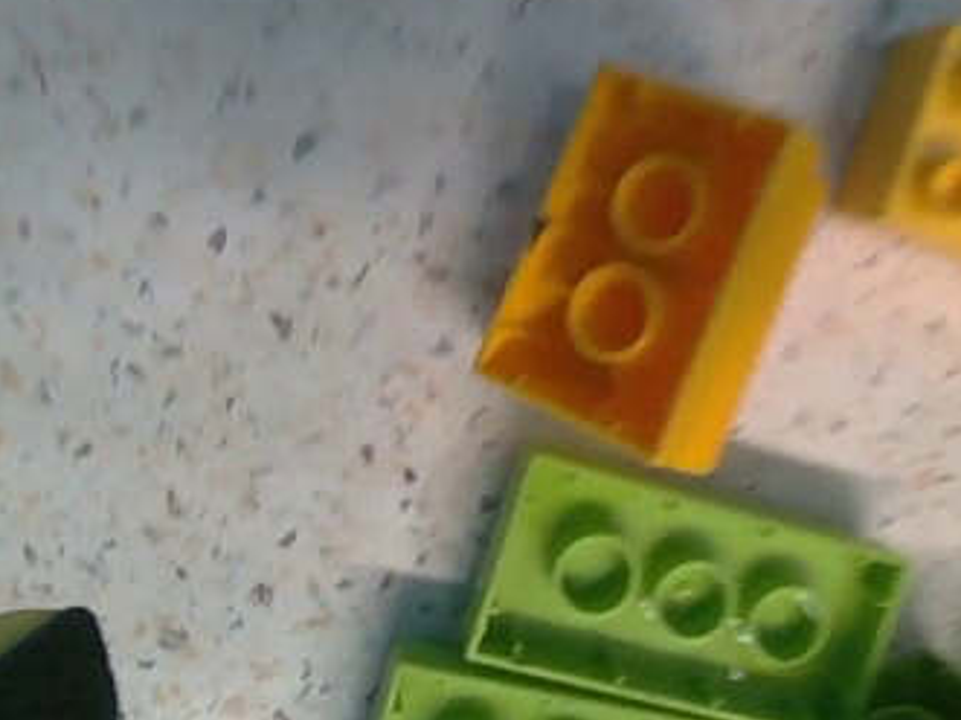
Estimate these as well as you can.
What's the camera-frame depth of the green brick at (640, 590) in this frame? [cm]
17.3
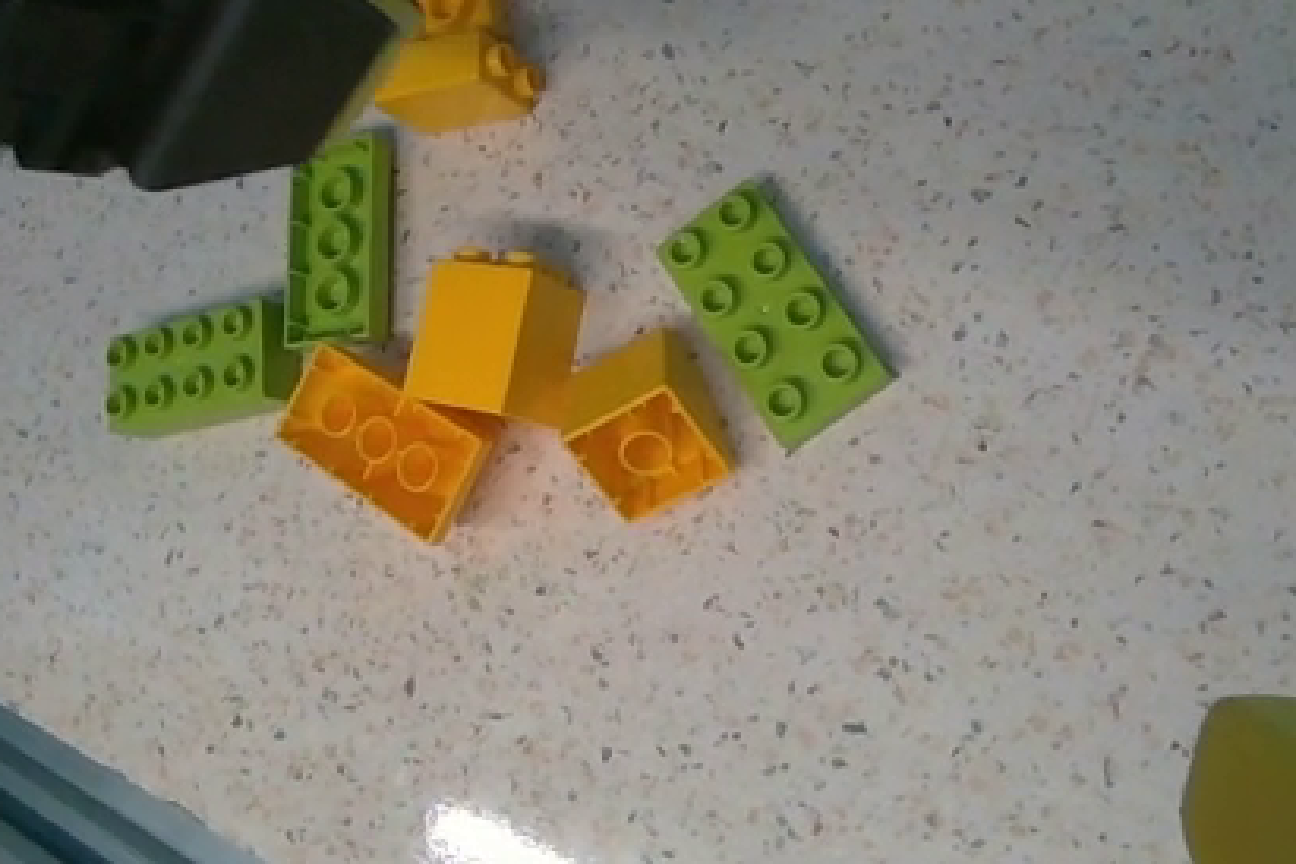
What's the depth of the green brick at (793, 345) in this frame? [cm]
30.5
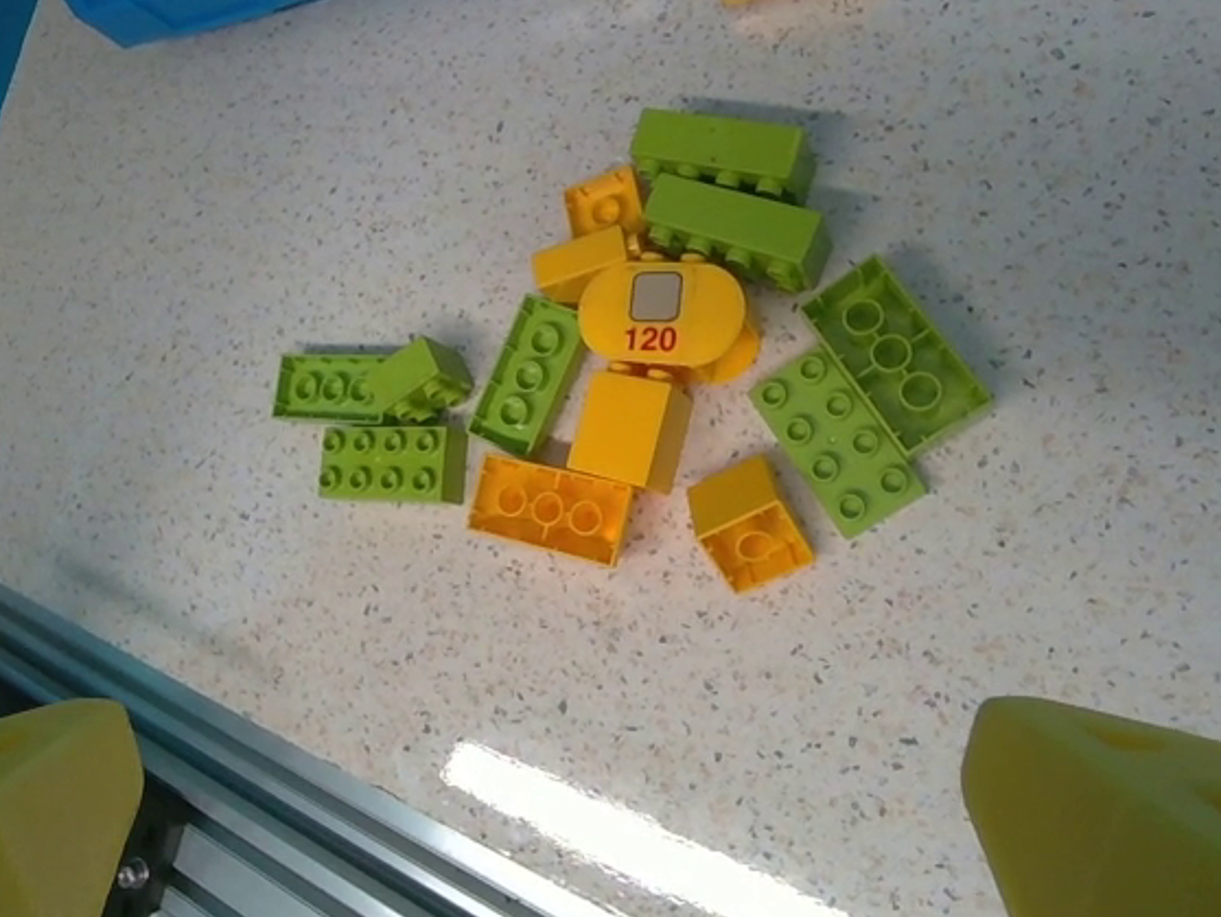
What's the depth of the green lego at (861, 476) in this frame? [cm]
29.4
